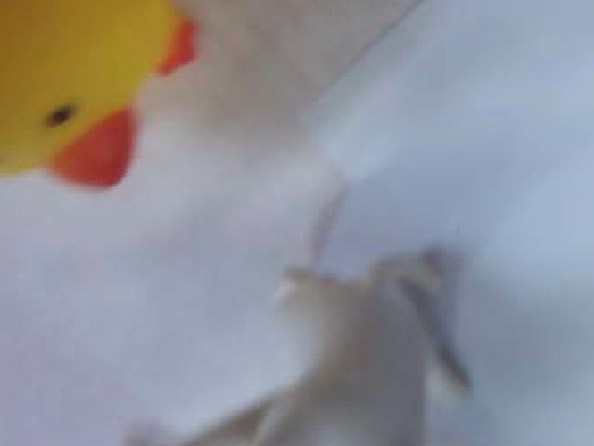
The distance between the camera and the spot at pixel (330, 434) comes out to ten centimetres.
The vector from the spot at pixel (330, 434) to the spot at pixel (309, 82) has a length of six centimetres.
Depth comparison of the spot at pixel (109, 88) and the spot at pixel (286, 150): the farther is the spot at pixel (286, 150).
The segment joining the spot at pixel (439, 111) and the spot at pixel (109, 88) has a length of five centimetres.
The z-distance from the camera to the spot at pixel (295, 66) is thirteen centimetres.
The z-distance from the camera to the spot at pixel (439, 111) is thirteen centimetres.
